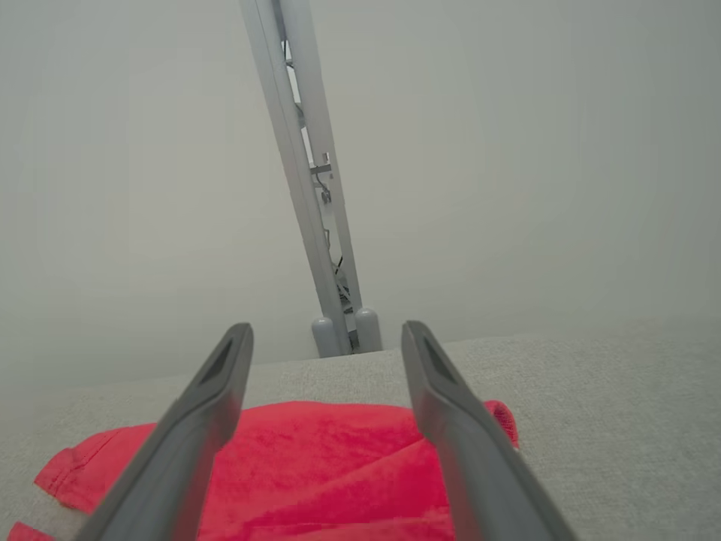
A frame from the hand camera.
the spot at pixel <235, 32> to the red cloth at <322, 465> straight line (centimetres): 47.5
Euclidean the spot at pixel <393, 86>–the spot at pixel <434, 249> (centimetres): 22.8
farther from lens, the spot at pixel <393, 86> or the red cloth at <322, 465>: spot at pixel <393, 86>
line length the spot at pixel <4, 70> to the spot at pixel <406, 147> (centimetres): 52.2
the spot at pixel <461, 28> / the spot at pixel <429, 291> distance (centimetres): 34.5
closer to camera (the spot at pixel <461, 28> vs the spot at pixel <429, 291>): spot at pixel <461, 28>
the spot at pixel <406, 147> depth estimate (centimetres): 50.6
